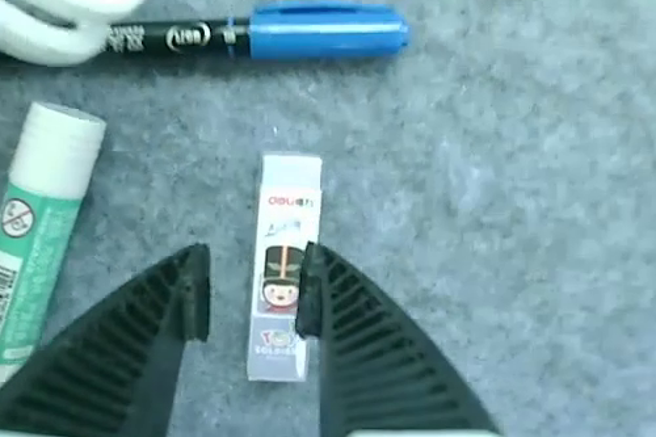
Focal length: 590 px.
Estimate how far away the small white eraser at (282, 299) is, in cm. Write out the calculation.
Physical size: about 5.9 cm
Edge pixels: (276, 381), (293, 155)
Apparent size = sqrt((293 - 276)^2 + (381 - 155)^2) = 227 px
Distance = focal length * physical size / apparent size = 590 * 5.9 / 227 = 15.3 cm
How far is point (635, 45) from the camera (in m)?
0.16
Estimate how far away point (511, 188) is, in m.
0.16
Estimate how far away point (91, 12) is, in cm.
11.0
